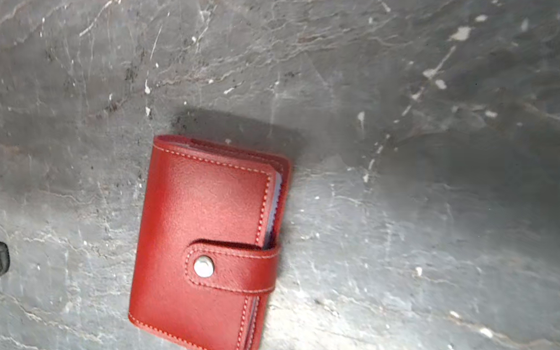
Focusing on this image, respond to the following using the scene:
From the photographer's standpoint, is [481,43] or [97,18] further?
[97,18]

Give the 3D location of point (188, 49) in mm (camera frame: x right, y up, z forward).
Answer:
(-53, 68, 208)

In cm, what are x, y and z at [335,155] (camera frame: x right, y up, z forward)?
(2.4, 0.9, 19.7)

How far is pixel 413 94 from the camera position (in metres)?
0.19

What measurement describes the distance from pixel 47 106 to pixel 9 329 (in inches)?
6.85

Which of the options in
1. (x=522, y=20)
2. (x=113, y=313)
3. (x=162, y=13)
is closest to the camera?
(x=522, y=20)

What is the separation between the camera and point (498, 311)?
19.0 centimetres

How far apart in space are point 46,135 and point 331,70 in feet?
0.64

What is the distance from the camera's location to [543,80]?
0.594ft

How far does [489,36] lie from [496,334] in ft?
0.38

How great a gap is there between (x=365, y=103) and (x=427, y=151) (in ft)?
0.10

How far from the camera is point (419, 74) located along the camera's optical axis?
18.8 centimetres

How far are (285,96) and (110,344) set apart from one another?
188mm

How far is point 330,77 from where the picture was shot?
7.68 inches

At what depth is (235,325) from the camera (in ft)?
0.64

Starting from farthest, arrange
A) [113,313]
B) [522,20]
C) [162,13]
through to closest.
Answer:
[113,313] → [162,13] → [522,20]

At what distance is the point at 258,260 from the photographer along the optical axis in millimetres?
184

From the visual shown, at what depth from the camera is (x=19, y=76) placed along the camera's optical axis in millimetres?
236

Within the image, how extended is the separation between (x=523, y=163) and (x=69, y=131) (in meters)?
0.24

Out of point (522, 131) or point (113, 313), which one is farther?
point (113, 313)

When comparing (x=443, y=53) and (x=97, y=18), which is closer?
(x=443, y=53)

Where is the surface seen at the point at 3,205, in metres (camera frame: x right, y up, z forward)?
(-0.217, -0.024, 0.248)

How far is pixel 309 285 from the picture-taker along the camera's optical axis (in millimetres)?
204
